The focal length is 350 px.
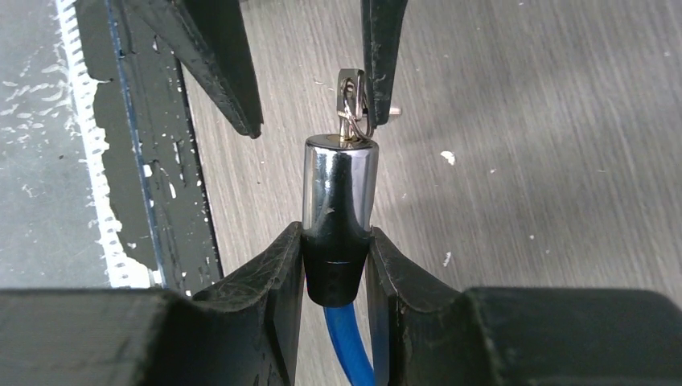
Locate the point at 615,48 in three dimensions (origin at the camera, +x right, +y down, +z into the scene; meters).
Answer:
(0.149, -0.079, 0.188)

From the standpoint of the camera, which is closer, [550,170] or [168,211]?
[550,170]

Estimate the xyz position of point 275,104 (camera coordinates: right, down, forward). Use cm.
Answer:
(-5.1, -6.7, 26.1)

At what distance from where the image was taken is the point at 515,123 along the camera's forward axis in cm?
20.6

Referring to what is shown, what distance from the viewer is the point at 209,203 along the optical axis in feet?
0.937

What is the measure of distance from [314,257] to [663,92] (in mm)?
203

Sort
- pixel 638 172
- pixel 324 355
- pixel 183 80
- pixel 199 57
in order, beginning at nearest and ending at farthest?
pixel 199 57 → pixel 638 172 → pixel 324 355 → pixel 183 80

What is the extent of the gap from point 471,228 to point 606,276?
76mm

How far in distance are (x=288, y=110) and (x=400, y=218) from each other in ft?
0.374

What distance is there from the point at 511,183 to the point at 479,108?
0.050 metres

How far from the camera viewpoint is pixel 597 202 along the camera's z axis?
0.193 metres

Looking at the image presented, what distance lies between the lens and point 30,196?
36.2 centimetres

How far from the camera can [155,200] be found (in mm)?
304

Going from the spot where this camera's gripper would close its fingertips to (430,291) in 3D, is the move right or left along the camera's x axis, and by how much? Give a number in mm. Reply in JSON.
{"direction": "right", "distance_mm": 23}

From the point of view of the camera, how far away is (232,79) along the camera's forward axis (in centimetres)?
10.3

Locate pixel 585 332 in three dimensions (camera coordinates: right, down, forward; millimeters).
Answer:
(23, 13, 32)

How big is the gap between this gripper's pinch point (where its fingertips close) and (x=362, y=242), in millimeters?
31

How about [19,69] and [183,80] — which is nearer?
[183,80]

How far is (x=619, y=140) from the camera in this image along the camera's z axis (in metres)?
0.188

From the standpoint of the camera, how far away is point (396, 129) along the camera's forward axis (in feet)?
0.757

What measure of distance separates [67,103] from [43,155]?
0.210 ft

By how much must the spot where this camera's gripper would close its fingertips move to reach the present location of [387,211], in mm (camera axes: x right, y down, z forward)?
(33, -5, 85)

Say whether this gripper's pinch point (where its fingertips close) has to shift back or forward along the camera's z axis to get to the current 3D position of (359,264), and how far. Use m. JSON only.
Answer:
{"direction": "back", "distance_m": 0.025}

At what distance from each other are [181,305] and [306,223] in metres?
0.083

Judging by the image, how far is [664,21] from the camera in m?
0.180

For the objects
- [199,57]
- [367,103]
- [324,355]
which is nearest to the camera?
[199,57]

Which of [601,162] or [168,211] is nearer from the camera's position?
[601,162]
